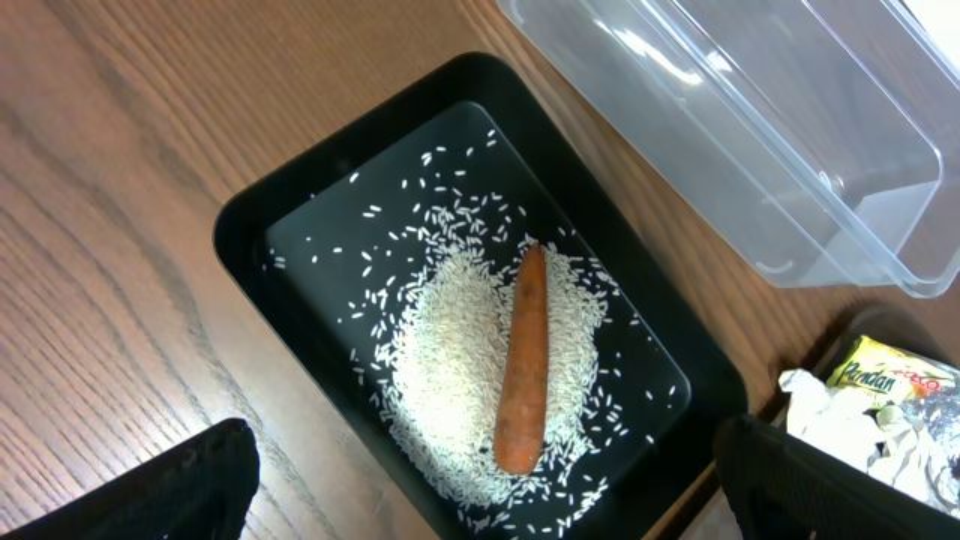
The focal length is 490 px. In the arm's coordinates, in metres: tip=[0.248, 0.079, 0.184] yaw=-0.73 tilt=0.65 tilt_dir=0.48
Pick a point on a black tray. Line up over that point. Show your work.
Black tray: at (471, 99)
Spot straight below the gripper: (397, 376)
Offset right in the image ≈ 0.041 m
Offset up in the image ≈ 0.169 m
Image right, in the arm's axes = (cos(yaw), sin(yaw)) = (cos(-0.73), sin(-0.73)) = (0.745, -0.667)
Image up, in the arm's axes = (-sin(yaw), cos(yaw)) = (0.667, 0.745)
Move = offset right × image right + offset up × image up = 0.041 × (0.745, -0.667) + 0.169 × (0.667, 0.745) = (0.143, 0.099) m
Target = tip + move = (0.248, 0.079) + (0.143, 0.099) = (0.391, 0.178) m
Length of the move = √(0.143² + 0.099²) = 0.174 m
Already lined up (within 0.02 m)? 0.174 ≥ 0.02, so no
